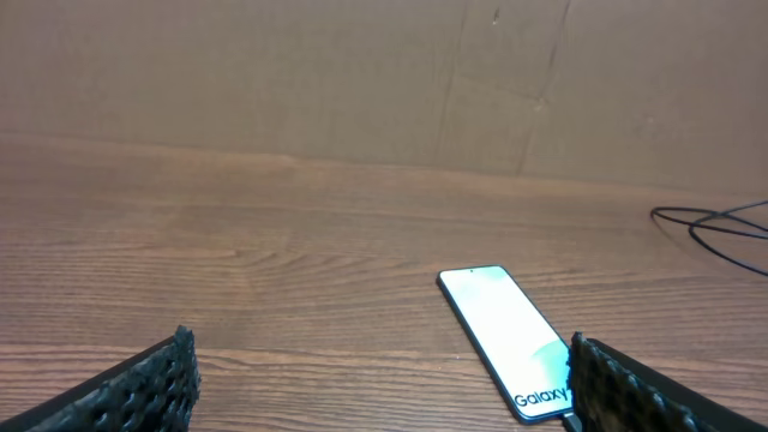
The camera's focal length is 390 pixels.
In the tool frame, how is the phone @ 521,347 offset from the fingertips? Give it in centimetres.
11.1 right, 16.1 down and 16.5 forward
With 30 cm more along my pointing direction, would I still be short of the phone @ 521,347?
no
